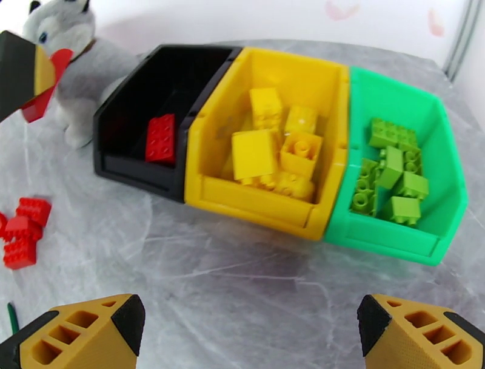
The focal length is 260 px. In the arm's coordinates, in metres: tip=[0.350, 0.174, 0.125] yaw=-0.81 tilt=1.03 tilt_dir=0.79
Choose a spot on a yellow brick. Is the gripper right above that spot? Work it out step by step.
Yellow brick: pixel (253, 146)
Going straight down, the gripper lands at: (259, 321)
Gap right in the picture ≈ -0.001 m
Gap up in the picture ≈ 0.131 m
Picture right, in the arm's axes = (cos(yaw), sin(yaw)) = (cos(-0.81), sin(-0.81)) = (0.689, -0.724)
Picture up, in the arm's axes = (-sin(yaw), cos(yaw)) = (0.724, 0.689)
Move = gap right × picture right + gap up × picture up = -0.001 × (0.689, -0.724) + 0.131 × (0.724, 0.689) = (0.094, 0.091) m
Target = tip + move = (0.350, 0.174) + (0.094, 0.091) = (0.444, 0.265) m
Length of the move = √(0.094² + 0.091²) = 0.131 m
Lined up (within 0.02 m)? 0.131 ≥ 0.02, so no
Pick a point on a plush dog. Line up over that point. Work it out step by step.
Plush dog: pixel (64, 26)
Going straight down, the gripper lands at: (259, 321)
Gap right in the picture ≈ -0.203 m
Gap up in the picture ≈ 0.238 m
Picture right, in the arm's axes = (cos(yaw), sin(yaw)) = (cos(-0.81), sin(-0.81)) = (0.689, -0.724)
Picture up, in the arm's axes = (-sin(yaw), cos(yaw)) = (0.724, 0.689)
Move = gap right × picture right + gap up × picture up = -0.203 × (0.689, -0.724) + 0.238 × (0.724, 0.689) = (0.032, 0.311) m
Target = tip + move = (0.350, 0.174) + (0.032, 0.311) = (0.382, 0.485) m
Length of the move = √(0.032² + 0.311²) = 0.313 m
Lined up to begin with (within 0.02 m)? 0.313 ≥ 0.02, so no
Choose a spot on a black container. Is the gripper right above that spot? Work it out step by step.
Black container: pixel (177, 77)
Going straight down, the gripper lands at: (259, 321)
Gap right in the picture ≈ -0.103 m
Gap up in the picture ≈ 0.287 m
Picture right, in the arm's axes = (cos(yaw), sin(yaw)) = (cos(-0.81), sin(-0.81)) = (0.689, -0.724)
Picture up, in the arm's axes = (-sin(yaw), cos(yaw)) = (0.724, 0.689)
Move = gap right × picture right + gap up × picture up = -0.103 × (0.689, -0.724) + 0.287 × (0.724, 0.689) = (0.137, 0.272) m
Target = tip + move = (0.350, 0.174) + (0.137, 0.272) = (0.487, 0.446) m
Length of the move = √(0.137² + 0.272²) = 0.305 m
Lined up (within 0.02 m)? 0.305 ≥ 0.02, so no
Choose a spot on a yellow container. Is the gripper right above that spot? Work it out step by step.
Yellow container: pixel (310, 82)
Going straight down, the gripper lands at: (259, 321)
Gap right in the picture ≈ 0.064 m
Gap up in the picture ≈ 0.233 m
Picture right, in the arm's axes = (cos(yaw), sin(yaw)) = (cos(-0.81), sin(-0.81)) = (0.689, -0.724)
Picture up, in the arm's axes = (-sin(yaw), cos(yaw)) = (0.724, 0.689)
Move = gap right × picture right + gap up × picture up = 0.064 × (0.689, -0.724) + 0.233 × (0.724, 0.689) = (0.213, 0.114) m
Target = tip + move = (0.350, 0.174) + (0.213, 0.114) = (0.563, 0.288) m
Length of the move = √(0.213² + 0.114²) = 0.242 m
Lined up (within 0.02 m)? 0.242 ≥ 0.02, so no
